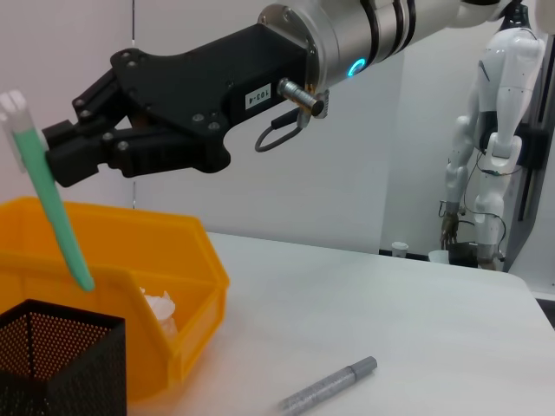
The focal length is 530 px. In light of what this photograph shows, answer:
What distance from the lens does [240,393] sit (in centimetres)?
43.9

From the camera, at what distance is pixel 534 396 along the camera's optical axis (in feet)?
1.517

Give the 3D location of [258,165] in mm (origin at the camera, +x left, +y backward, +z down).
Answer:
(20, -819, -70)

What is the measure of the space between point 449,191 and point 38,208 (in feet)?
6.784

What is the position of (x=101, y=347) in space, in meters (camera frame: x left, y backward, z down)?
(0.095, -0.297, 0.077)

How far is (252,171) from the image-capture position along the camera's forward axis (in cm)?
82.3

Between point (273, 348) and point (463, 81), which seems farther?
point (463, 81)

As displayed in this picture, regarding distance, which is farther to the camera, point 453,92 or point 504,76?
point 453,92

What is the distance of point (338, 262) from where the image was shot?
746 millimetres

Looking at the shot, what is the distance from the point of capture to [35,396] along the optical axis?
260mm

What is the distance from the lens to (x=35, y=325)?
1.124 feet

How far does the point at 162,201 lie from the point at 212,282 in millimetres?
396

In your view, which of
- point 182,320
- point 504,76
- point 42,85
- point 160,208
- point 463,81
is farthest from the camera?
point 463,81

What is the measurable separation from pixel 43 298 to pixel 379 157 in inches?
20.83

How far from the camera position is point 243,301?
23.94 inches

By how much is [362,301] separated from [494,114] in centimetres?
149.0

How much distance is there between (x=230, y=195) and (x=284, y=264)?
173 mm

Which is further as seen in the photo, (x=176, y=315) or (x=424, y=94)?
(x=424, y=94)

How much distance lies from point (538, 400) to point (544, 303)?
1662 millimetres

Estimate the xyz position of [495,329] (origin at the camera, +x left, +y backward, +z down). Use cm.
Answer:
(-24.4, -58.0, 13.1)

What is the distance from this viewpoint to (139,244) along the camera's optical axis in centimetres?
50.6

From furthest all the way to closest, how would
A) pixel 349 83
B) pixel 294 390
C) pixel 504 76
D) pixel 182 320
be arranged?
pixel 504 76 → pixel 349 83 → pixel 182 320 → pixel 294 390

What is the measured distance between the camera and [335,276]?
693 mm
